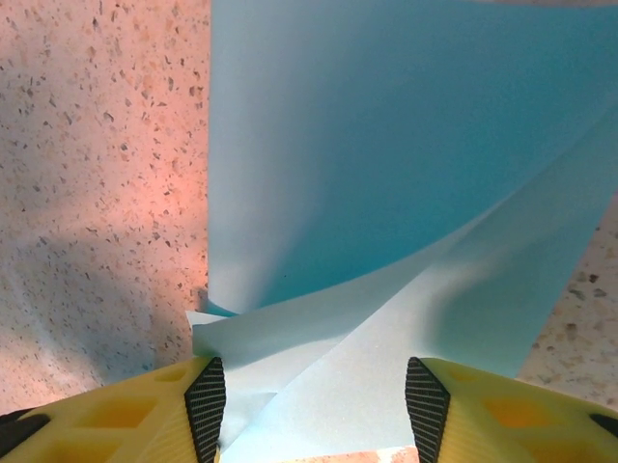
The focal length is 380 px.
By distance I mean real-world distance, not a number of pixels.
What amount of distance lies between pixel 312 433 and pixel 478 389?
0.082 meters

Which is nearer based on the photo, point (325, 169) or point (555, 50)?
point (555, 50)

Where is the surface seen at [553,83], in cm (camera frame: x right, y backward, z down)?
(4.5, -6.9, -2.8)

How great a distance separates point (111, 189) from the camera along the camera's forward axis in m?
0.136

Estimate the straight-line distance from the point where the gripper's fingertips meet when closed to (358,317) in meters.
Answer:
0.021

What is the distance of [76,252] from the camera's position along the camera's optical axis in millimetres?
162

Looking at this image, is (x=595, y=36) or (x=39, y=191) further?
(x=39, y=191)

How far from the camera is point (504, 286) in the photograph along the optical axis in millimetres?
86

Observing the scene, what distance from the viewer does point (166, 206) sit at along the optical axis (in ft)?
0.416

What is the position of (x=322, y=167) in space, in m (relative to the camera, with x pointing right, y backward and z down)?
(0.003, -0.096, -0.017)

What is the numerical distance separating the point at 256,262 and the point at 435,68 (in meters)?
0.073

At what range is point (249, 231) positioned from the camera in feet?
0.375

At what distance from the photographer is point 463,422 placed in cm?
6.1

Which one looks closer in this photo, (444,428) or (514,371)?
(444,428)

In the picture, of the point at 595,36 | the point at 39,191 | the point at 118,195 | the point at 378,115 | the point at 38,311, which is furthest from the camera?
the point at 38,311

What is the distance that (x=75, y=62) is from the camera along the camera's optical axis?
0.122 meters

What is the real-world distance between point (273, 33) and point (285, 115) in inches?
0.74

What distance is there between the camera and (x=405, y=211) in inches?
3.56

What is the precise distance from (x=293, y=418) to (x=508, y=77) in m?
0.124

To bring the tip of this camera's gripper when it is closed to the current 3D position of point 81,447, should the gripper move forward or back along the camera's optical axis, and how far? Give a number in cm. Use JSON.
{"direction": "back", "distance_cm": 3.6}

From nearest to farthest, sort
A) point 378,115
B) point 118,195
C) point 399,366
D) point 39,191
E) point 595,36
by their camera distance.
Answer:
point 595,36
point 378,115
point 399,366
point 118,195
point 39,191

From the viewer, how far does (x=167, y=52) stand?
0.104m

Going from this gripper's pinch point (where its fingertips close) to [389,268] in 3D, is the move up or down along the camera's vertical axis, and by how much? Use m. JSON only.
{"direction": "up", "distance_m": 0.026}

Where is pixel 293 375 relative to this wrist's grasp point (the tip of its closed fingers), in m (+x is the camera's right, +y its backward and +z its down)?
(-0.007, -0.033, 0.012)

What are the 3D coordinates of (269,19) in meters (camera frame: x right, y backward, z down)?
(-0.010, -0.088, -0.051)

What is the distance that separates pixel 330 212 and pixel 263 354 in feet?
0.168

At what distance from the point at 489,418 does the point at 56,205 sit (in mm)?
171
